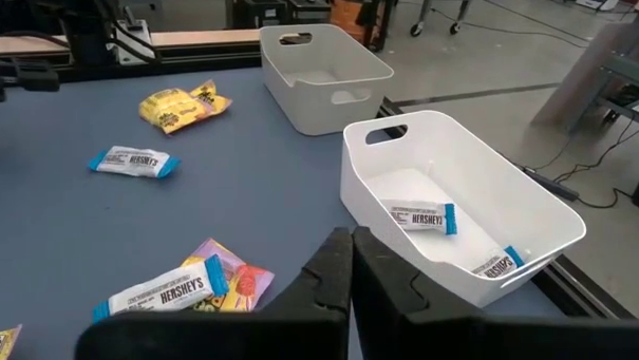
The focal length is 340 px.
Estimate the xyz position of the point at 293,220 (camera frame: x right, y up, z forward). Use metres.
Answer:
(-0.027, -0.040, 0.347)

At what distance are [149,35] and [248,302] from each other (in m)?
0.55

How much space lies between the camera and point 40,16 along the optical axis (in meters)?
0.47

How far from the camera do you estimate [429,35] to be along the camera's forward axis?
3.52 metres

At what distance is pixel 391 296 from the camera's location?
0.06m

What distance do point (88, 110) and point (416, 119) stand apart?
1.365 ft

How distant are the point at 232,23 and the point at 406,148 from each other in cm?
220.4

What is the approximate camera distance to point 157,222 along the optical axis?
0.33 metres

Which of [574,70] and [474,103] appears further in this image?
[474,103]

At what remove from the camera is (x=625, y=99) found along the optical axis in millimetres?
2200

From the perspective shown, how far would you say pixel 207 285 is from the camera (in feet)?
0.85

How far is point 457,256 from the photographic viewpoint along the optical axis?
13.08 inches

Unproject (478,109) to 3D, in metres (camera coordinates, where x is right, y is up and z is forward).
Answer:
(1.137, 0.505, 2.434)

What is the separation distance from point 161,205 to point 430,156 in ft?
0.99

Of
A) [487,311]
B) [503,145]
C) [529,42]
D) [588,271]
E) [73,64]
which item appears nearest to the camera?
[487,311]

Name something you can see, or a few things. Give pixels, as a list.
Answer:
- white bin (456, 200)

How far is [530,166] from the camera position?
196.4cm

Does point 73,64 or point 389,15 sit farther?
point 389,15
